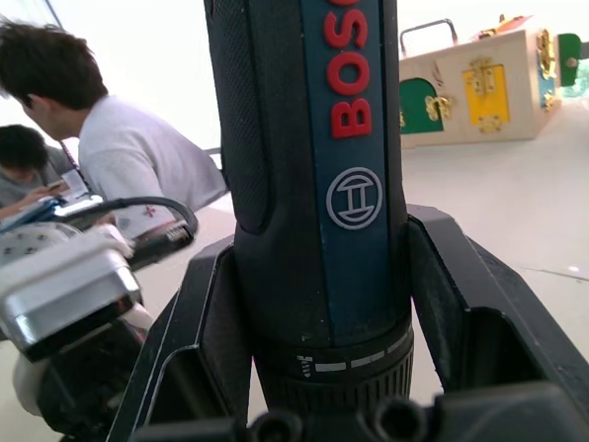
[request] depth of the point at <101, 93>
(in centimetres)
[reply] 90.6
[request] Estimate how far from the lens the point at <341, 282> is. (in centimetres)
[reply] 7.4
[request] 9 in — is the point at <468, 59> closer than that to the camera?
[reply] No.
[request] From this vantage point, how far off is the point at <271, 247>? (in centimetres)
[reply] 7.3
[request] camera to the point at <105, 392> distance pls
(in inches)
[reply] 5.4
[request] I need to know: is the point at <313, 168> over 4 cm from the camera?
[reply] Yes.
